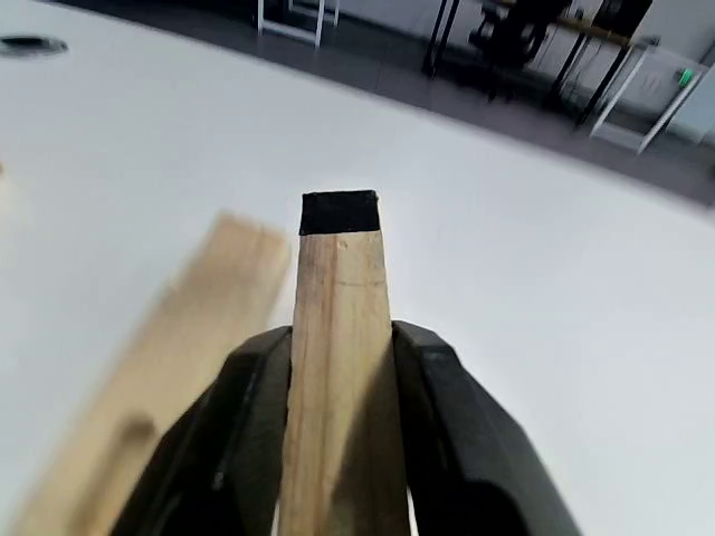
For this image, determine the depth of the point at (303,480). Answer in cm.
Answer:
About 7.4 centimetres.
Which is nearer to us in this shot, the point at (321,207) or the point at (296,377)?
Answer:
The point at (296,377).
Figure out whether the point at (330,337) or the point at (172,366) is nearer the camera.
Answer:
The point at (330,337).
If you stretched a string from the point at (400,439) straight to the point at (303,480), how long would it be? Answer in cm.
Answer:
About 2.3 centimetres.
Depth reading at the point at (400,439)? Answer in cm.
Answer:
About 7.7 centimetres.
